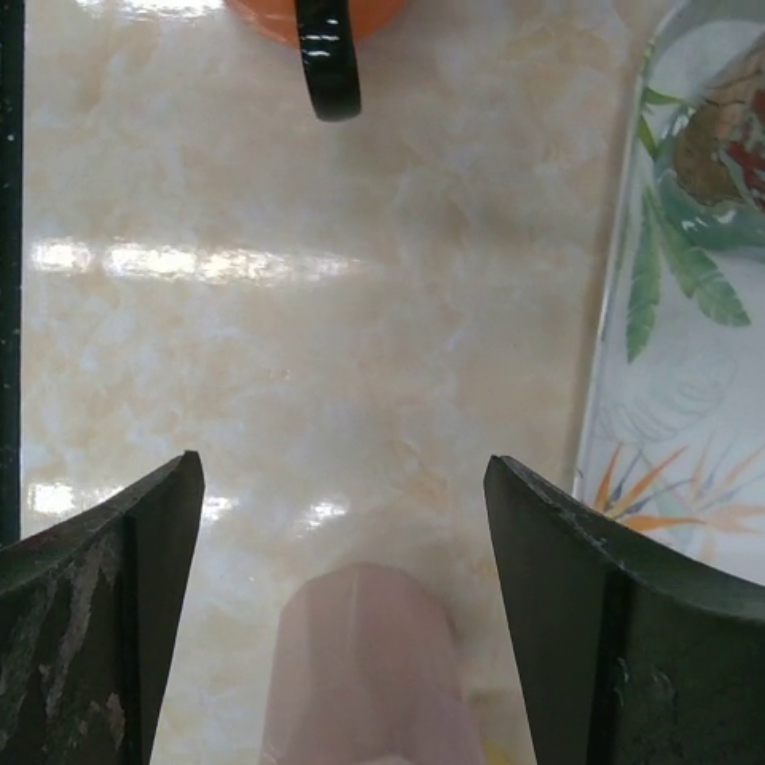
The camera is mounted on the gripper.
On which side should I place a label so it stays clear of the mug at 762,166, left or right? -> left
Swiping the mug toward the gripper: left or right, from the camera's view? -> left
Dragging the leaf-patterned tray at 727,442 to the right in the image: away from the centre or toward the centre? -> away from the centre
